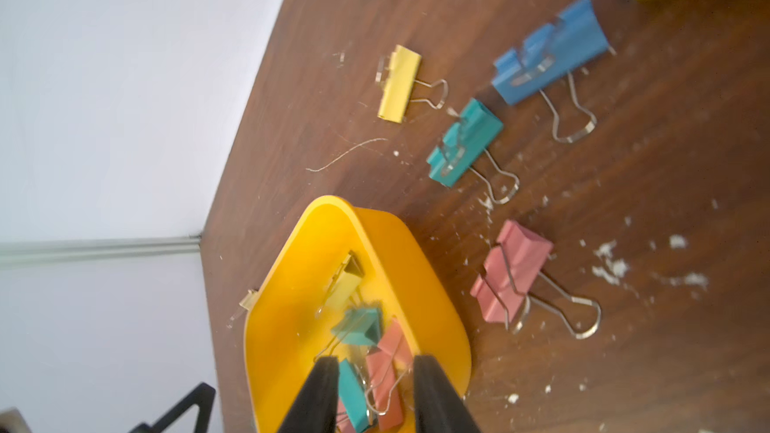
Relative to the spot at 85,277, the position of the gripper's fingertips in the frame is lower.
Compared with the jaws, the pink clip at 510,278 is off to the right.
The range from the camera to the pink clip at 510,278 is 170 millimetres.
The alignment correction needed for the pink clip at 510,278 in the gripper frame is 86 millimetres to the right and 23 millimetres down.
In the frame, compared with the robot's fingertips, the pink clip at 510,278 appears higher.
